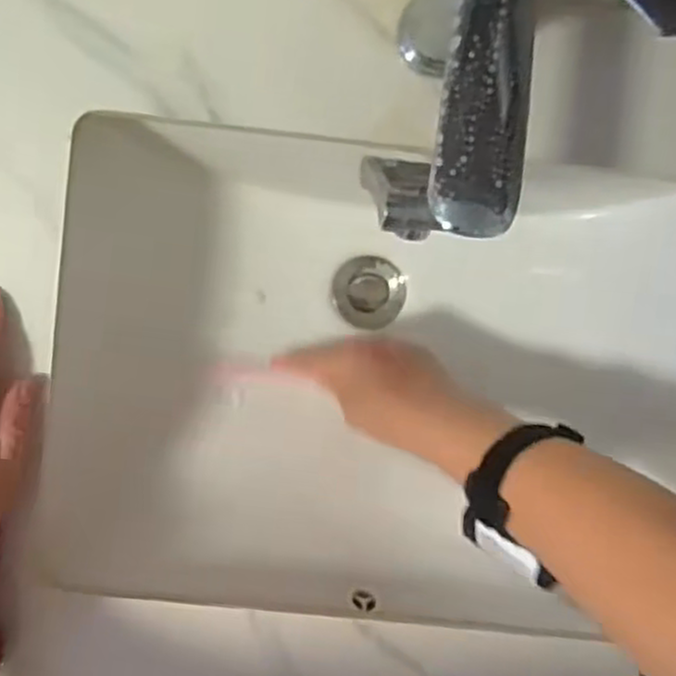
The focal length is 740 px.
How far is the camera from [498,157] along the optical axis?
1.105ft

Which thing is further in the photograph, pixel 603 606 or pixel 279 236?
pixel 279 236

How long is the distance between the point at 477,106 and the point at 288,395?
0.32 m

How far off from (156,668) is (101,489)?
6.19 inches

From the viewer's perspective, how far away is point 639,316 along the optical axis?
0.56 metres

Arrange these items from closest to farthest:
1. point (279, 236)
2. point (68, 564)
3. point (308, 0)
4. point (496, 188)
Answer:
point (496, 188) < point (308, 0) < point (68, 564) < point (279, 236)

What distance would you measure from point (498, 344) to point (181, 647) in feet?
1.14

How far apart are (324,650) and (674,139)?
0.40m

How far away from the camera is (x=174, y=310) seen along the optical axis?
590 mm

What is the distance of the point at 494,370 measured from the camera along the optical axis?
24.99 inches

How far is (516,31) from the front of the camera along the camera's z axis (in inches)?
13.73

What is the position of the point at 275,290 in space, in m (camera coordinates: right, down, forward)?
(-0.053, -0.040, 0.618)

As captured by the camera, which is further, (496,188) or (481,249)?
(481,249)

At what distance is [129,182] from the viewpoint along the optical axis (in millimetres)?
561

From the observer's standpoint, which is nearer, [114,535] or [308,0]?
[308,0]

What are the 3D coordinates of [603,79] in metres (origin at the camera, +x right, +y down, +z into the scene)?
(0.162, -0.159, 0.476)

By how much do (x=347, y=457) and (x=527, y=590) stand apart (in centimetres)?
18.6

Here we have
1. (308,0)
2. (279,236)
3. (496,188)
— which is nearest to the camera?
(496,188)

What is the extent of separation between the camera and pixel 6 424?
1.379 feet

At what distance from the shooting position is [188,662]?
0.47m

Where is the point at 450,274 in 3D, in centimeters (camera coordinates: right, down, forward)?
(9.4, -5.3, 63.7)

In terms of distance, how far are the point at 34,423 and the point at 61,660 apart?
0.16 m

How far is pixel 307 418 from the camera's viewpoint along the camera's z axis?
599mm
